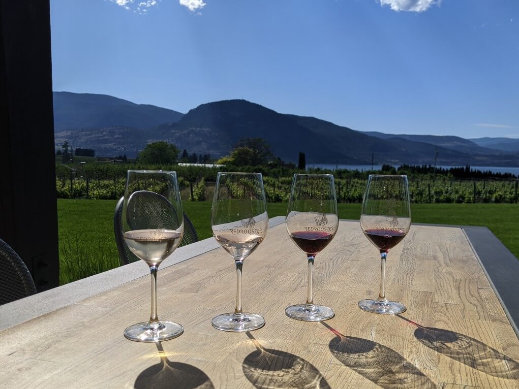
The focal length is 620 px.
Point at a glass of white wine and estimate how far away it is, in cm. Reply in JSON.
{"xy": [152, 238], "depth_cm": 78.6}
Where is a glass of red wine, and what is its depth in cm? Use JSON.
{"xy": [311, 232], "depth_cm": 89.6}
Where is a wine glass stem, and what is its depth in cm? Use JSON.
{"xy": [153, 295], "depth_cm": 80.5}
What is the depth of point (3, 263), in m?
1.256
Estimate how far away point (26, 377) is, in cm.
67.4
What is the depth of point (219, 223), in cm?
83.7
